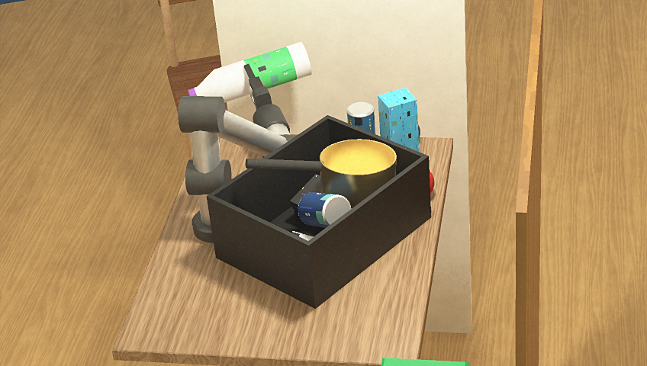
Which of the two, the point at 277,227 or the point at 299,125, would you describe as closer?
the point at 277,227

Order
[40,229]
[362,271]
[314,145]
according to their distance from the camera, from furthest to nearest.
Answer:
[40,229], [314,145], [362,271]

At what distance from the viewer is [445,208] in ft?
12.97

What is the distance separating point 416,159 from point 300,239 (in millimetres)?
382

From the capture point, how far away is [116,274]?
4576 millimetres

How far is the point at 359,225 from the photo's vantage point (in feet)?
9.87

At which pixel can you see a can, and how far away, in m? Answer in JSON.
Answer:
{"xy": [322, 208], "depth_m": 3.005}

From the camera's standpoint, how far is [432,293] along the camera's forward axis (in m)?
4.14

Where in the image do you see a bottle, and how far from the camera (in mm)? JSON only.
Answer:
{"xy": [262, 67], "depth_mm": 3535}

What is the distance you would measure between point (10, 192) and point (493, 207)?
1.71 m

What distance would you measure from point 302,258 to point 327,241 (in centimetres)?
6.3

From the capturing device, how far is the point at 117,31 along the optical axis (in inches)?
233.92

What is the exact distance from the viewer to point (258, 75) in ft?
11.59

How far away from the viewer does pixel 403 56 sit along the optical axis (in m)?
3.69

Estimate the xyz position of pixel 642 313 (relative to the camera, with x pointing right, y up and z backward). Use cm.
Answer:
(95.7, -39.0, -422.2)

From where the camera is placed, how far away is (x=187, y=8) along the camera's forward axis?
607.0cm

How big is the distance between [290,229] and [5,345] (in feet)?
4.86

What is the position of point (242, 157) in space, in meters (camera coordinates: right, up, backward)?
(-0.201, 0.063, -3.484)

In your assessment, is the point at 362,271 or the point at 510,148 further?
the point at 510,148
